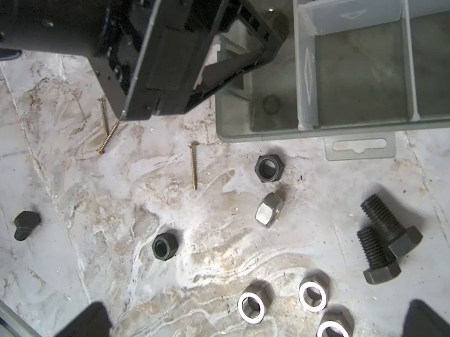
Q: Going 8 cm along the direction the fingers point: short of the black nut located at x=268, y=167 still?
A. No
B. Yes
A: B
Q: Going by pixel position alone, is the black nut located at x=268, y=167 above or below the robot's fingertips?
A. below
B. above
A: B
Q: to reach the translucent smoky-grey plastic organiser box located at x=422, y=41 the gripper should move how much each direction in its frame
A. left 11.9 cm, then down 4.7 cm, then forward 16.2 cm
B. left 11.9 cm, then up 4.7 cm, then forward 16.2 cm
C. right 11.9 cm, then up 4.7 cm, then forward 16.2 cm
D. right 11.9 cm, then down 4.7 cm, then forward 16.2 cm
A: C
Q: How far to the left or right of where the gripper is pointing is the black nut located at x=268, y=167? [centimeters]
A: Right 1.1 cm.
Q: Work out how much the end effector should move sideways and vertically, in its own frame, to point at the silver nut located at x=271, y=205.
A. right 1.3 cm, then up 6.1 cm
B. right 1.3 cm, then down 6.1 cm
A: B
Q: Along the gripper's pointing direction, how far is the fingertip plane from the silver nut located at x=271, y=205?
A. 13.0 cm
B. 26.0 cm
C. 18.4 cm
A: A
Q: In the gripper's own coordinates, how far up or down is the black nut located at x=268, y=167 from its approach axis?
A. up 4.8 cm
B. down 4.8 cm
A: B
